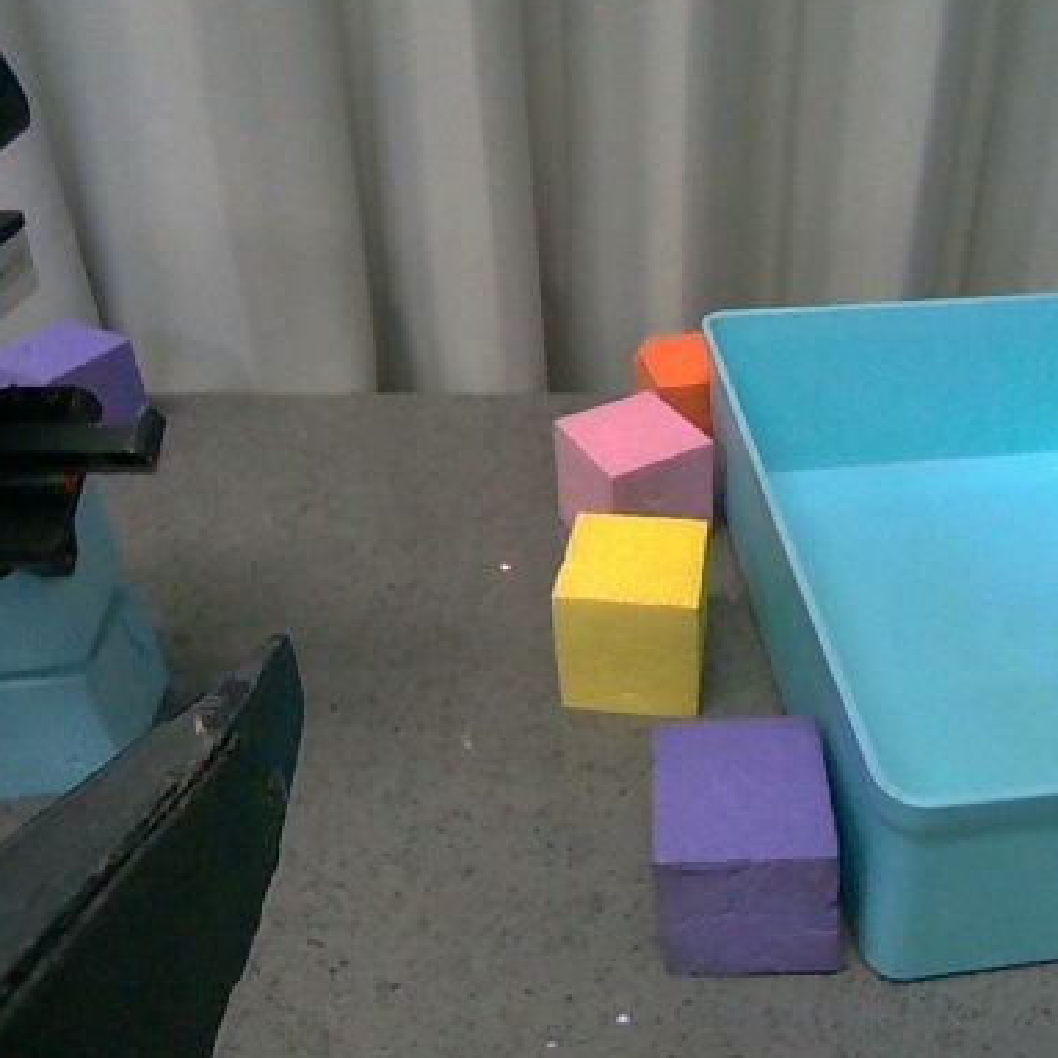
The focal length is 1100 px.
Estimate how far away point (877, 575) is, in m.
0.54
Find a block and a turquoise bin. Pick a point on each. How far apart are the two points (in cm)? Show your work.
Block: at (744, 854), depth ≈ 33.9 cm
Turquoise bin: at (1009, 509), depth ≈ 59.2 cm
Gap across the image ≈ 18.8 cm
Depth gap = 59.2 - 33.9 = 25.3 cm
Distance = √(gap across the image² + depth gap²) = √(18.8² + 25.3²) = 31.5 cm
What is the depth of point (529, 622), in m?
0.52
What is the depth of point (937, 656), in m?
0.49
